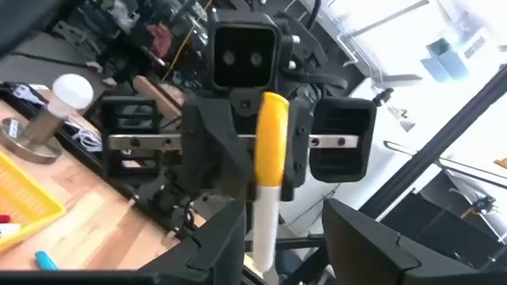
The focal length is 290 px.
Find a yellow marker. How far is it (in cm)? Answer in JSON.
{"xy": [270, 141], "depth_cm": 11.6}
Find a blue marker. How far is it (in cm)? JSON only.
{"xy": [45, 264], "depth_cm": 33.8}
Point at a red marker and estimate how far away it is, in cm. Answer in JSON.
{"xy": [5, 217], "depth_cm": 34.3}
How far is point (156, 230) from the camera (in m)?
0.599
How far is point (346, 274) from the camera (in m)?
0.085
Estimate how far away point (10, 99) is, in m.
0.544
